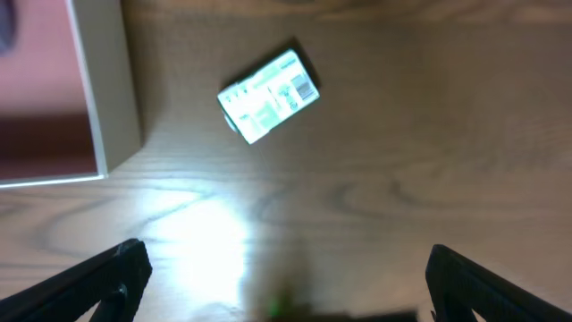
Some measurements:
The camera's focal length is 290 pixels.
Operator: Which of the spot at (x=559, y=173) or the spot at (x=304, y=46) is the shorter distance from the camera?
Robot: the spot at (x=304, y=46)
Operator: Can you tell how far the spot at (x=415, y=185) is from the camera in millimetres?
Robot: approximately 359 mm
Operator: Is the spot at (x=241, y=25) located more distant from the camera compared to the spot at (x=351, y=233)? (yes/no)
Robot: no
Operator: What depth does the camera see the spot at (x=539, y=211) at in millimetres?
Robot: approximately 399 mm
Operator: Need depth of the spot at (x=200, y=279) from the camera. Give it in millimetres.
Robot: approximately 350 mm
